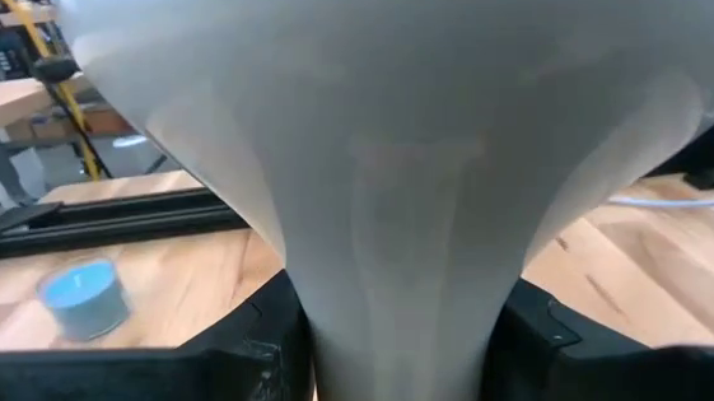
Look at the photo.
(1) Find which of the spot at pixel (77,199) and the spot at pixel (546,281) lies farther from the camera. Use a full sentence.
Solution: Of the spot at pixel (77,199) and the spot at pixel (546,281), the one farther from the camera is the spot at pixel (77,199).
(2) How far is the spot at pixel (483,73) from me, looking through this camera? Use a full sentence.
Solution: The range from the camera to the spot at pixel (483,73) is 42 mm.
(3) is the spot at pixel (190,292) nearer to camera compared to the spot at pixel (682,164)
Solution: yes
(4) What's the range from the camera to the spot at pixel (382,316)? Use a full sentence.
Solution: From the lens, the spot at pixel (382,316) is about 65 mm away.
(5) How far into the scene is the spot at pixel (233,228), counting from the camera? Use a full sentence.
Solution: Along the camera's viewing axis, the spot at pixel (233,228) is 417 mm out.
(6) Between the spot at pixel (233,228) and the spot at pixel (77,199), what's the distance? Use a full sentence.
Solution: The spot at pixel (233,228) and the spot at pixel (77,199) are 244 mm apart.
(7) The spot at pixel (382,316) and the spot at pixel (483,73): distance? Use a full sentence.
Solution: The spot at pixel (382,316) and the spot at pixel (483,73) sit about 40 mm from each other.
